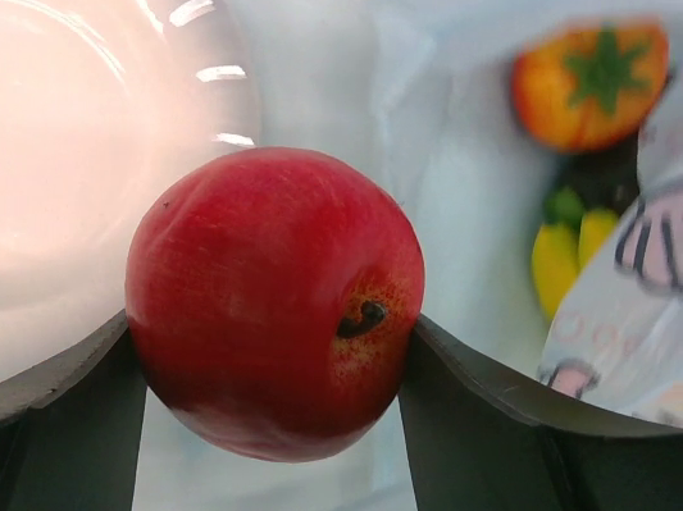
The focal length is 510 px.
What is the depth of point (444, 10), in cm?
29.8
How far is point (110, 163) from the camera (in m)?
0.219
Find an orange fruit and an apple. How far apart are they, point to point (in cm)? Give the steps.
Orange fruit: at (588, 85), depth ≈ 28.2 cm
Apple: at (273, 302), depth ≈ 9.8 cm
Offset across the image ≈ 20.4 cm
Depth offset = 28.2 − 9.8 = 18.4 cm
Straight-line distance = √(offset across the image² + depth offset²) = √(20.4² + 18.4²) = 27.5 cm
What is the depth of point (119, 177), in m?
0.220
